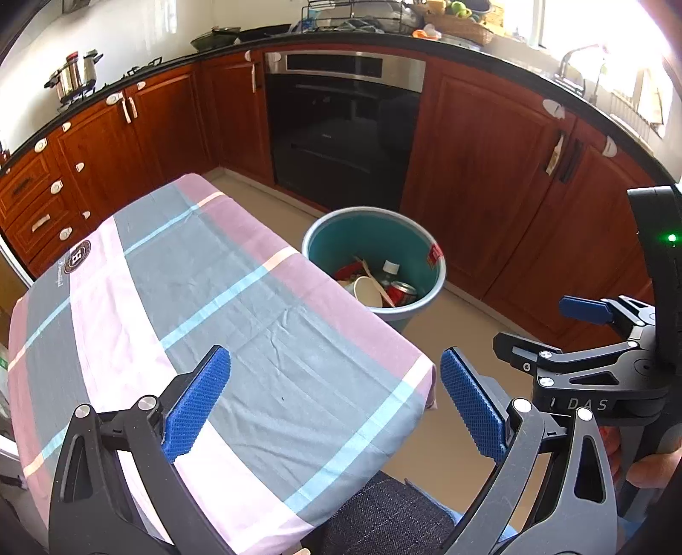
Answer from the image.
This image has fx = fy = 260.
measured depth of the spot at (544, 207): 45.6 cm
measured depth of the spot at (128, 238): 35.0 cm
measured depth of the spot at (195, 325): 25.8 cm
